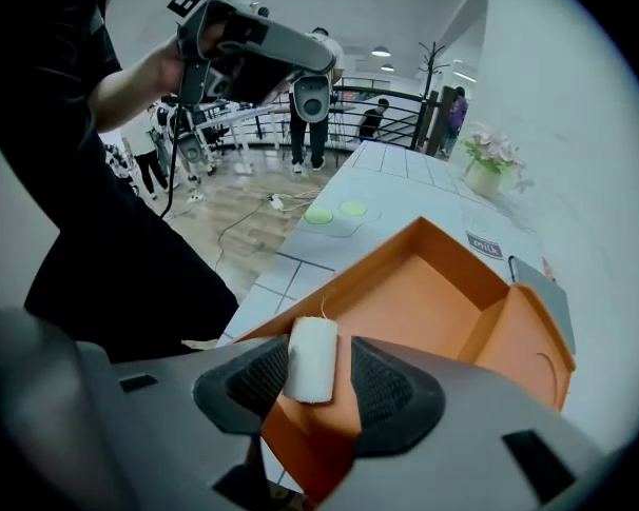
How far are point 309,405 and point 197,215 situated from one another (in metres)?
1.73

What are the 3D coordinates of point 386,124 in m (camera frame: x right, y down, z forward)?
(0.994, -1.961, 1.887)

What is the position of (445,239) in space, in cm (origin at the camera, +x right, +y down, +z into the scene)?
(14.6, -1.9, 15.5)

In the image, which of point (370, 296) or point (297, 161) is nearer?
point (370, 296)

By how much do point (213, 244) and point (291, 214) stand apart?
25.32 inches

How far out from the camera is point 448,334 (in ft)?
0.45

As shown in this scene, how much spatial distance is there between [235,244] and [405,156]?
3.620 feet

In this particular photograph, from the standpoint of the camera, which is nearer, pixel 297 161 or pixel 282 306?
pixel 282 306

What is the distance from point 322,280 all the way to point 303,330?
0.08 metres

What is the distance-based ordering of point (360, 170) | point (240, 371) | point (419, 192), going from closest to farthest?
point (240, 371) → point (419, 192) → point (360, 170)

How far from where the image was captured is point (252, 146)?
2.26 metres

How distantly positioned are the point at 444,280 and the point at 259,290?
0.24 metres

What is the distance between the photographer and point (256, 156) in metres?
1.98

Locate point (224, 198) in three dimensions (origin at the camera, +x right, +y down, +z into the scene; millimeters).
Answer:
(-949, -571, 1403)

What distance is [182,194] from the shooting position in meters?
1.56

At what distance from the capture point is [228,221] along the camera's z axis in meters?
1.20

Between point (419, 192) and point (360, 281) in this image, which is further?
point (419, 192)

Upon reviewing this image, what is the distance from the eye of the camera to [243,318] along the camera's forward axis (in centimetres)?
16.8

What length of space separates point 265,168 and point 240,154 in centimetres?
86.0

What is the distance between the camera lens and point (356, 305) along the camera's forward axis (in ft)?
0.54

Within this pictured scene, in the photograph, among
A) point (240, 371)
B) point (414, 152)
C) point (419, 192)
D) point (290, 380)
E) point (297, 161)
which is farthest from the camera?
point (297, 161)

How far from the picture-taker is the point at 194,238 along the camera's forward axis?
111.9 centimetres

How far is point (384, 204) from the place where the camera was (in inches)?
10.94
